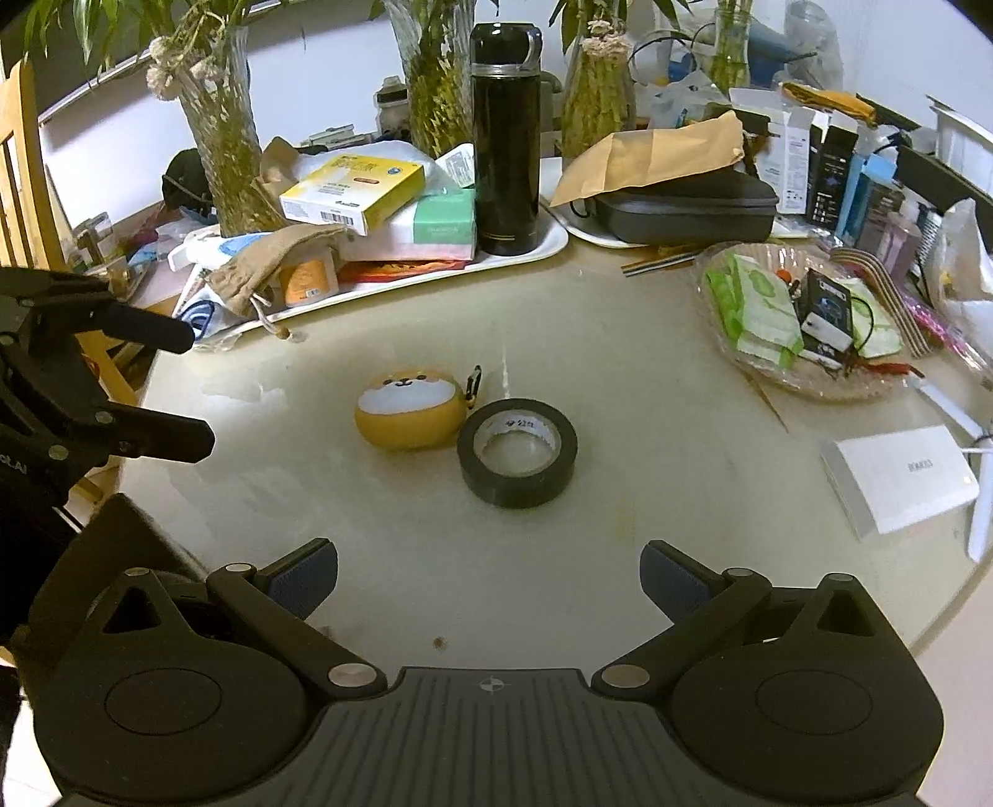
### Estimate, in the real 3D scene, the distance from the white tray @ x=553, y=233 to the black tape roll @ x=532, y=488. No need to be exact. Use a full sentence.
distance from the white tray @ x=553, y=233 to the black tape roll @ x=532, y=488 is roughly 0.32 metres

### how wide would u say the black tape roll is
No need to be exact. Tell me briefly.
The black tape roll is approximately 0.07 metres in width.

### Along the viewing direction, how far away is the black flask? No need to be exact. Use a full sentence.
The range from the camera to the black flask is 0.29 metres.

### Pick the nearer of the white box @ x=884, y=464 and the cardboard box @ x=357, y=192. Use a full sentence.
Between the white box @ x=884, y=464 and the cardboard box @ x=357, y=192, the lens is nearest to the white box.

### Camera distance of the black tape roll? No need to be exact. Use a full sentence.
Looking through the camera, the black tape roll is about 0.26 metres away.

